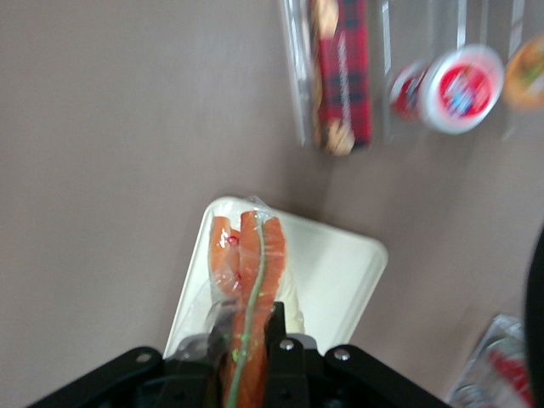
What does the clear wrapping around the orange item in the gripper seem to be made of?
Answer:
It seems to be made of thin, see-through plastic.
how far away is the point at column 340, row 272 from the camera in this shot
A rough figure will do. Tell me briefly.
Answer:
Close to 48 cm.
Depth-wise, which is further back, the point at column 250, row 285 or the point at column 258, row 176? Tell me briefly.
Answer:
The point at column 258, row 176.
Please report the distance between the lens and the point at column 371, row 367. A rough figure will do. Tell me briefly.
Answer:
Roughly 10 cm from the viewpoint.
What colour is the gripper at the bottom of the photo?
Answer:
The gripper is black.
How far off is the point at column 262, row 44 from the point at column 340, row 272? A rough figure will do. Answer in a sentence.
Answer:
It's about 32 cm.
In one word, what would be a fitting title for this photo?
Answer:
Groceries
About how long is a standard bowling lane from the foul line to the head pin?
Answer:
It is 60 feet, or about 18.3 metres, long.
